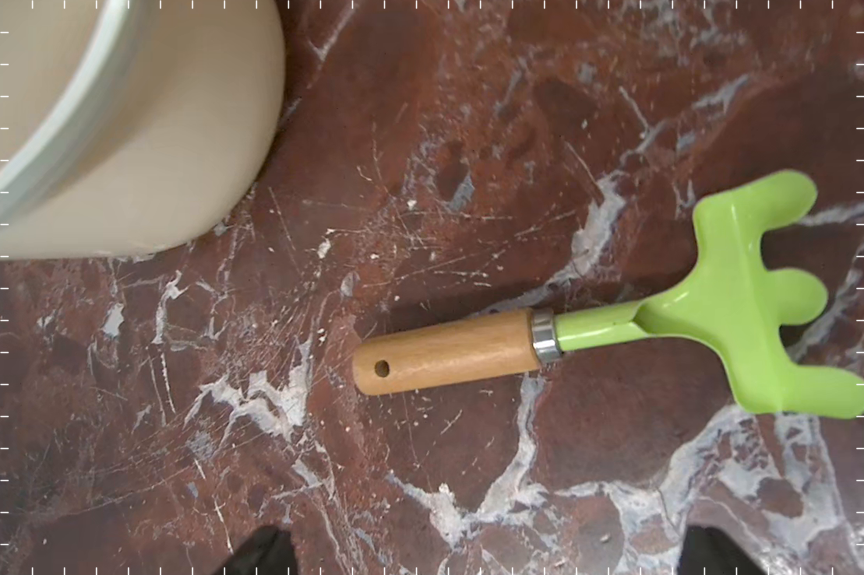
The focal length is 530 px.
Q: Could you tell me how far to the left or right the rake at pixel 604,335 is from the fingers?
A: right by 4.3cm
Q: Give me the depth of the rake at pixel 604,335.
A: 19.6cm
